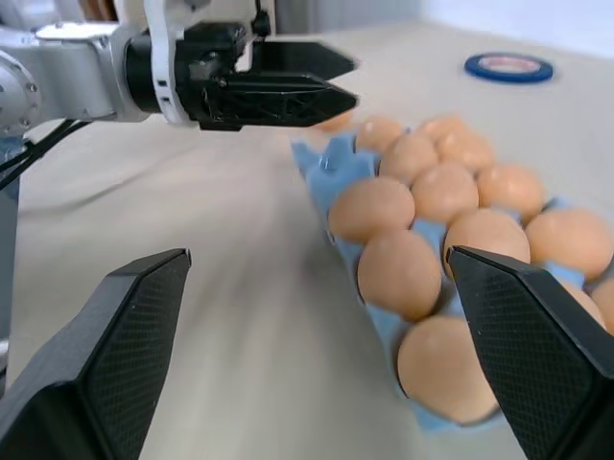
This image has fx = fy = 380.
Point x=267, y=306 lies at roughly 0.226 m from the camera.
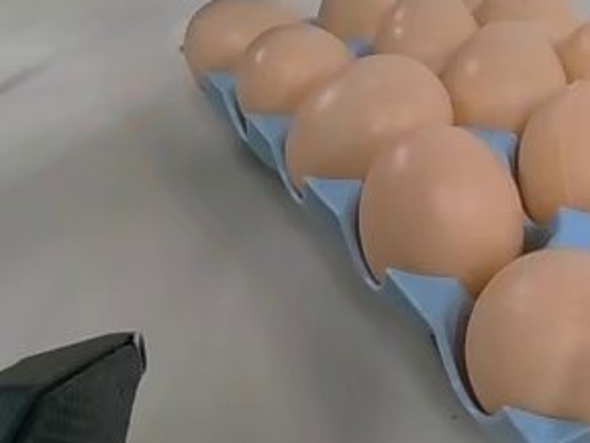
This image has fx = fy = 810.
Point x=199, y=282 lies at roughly 0.252 m from the camera.
